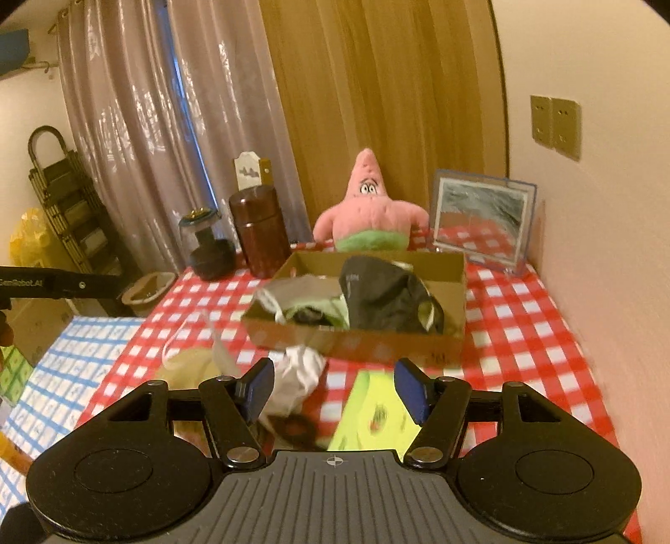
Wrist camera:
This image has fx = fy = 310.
> Is it the point at (x=316, y=375) or the point at (x=158, y=96) that's closer to the camera? Answer in JSON.
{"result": "point at (x=316, y=375)"}
> Depth estimate for the point at (x=336, y=235), please. [cm] Answer in JSON.
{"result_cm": 64.1}
> Between the point at (x=140, y=269) and the point at (x=368, y=204), how far is it in cm? Answer in JSON.
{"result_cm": 223.7}
> How far would I have to move to get from the point at (x=286, y=376) to the point at (x=316, y=375) in a straight line in cm? Answer in JSON.
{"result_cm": 4.3}
> Say whether the point at (x=368, y=204) is located less than 40cm from the camera that shot this. Answer in JSON.
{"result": false}
> Roughly how far is the point at (x=158, y=96) from the point at (x=336, y=235) in the actual scene in cm? Answer in JSON.
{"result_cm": 157.2}
